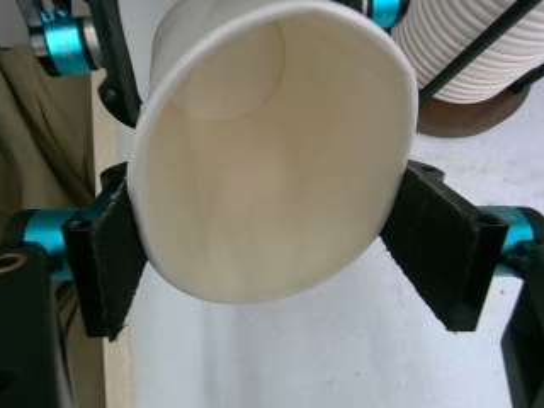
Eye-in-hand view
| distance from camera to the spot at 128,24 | 0.223m. |
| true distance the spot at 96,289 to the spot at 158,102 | 0.039m. |
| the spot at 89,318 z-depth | 0.073m. |
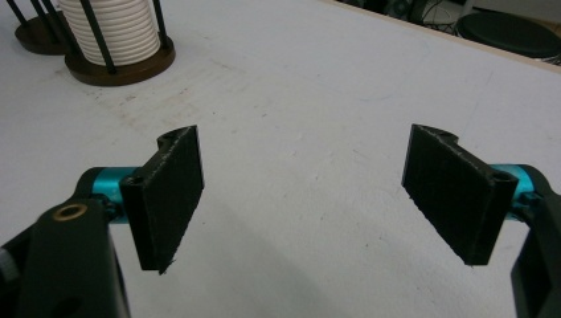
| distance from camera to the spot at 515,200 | 0.079m. |
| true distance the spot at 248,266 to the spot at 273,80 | 0.194m. |
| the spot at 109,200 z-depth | 0.079m. |
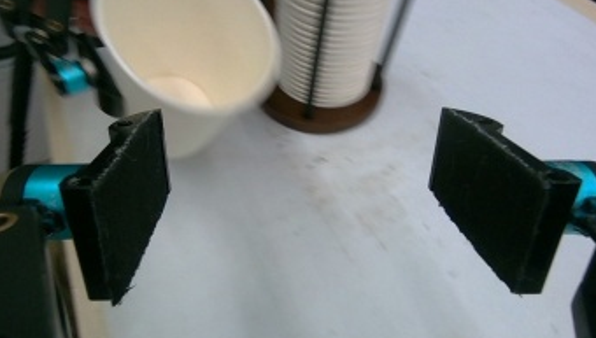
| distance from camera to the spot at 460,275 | 0.236m. |
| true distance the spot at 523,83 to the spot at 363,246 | 0.221m. |
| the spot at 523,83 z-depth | 0.342m. |
